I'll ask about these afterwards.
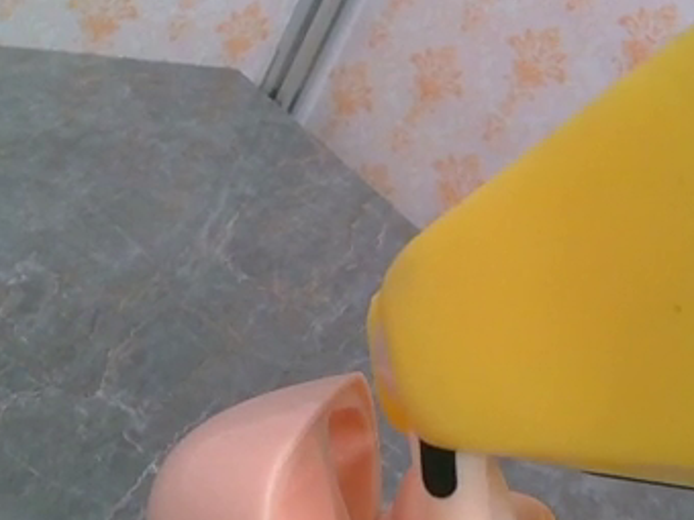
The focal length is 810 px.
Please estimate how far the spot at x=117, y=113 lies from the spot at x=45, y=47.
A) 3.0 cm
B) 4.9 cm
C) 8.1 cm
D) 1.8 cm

C)

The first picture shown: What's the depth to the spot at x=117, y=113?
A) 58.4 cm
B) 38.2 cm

A)

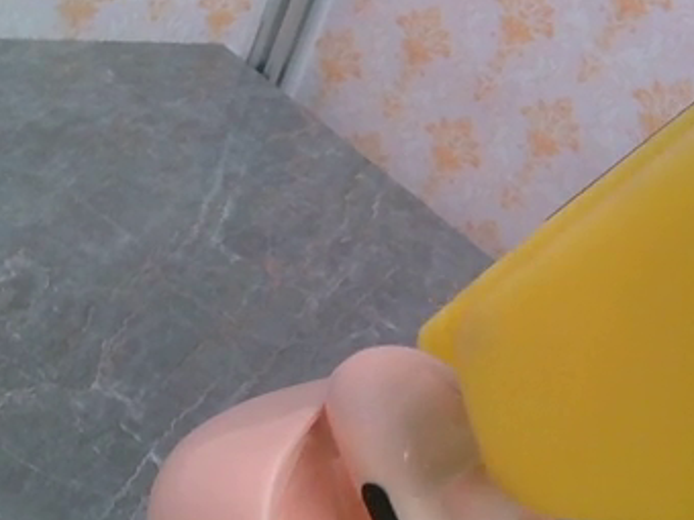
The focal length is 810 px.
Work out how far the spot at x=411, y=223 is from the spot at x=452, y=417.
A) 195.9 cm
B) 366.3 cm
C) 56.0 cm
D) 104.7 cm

C)

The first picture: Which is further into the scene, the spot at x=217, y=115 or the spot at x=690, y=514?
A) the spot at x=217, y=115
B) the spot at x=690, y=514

A)

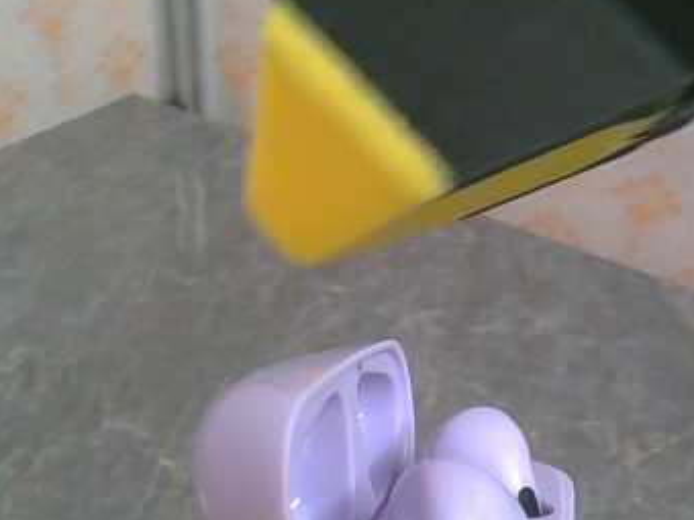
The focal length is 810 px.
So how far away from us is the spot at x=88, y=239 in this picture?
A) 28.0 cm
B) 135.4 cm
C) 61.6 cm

C)

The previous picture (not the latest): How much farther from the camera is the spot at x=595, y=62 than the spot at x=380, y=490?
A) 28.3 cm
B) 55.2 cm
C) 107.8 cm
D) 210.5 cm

B)

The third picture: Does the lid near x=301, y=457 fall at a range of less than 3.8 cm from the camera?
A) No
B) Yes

A)

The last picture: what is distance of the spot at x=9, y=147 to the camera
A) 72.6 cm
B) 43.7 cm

A)

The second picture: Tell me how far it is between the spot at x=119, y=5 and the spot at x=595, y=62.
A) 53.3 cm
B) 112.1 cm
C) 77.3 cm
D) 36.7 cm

D)

